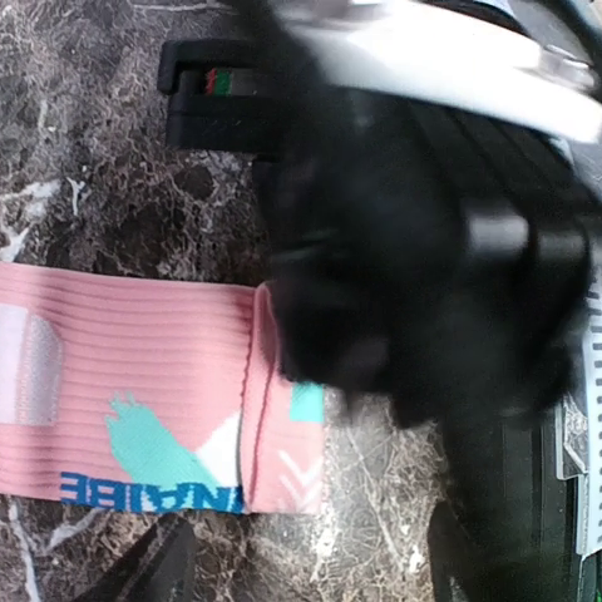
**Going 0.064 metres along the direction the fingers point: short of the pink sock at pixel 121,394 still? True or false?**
false

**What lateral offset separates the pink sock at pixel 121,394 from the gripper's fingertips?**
2.6 inches to the left.

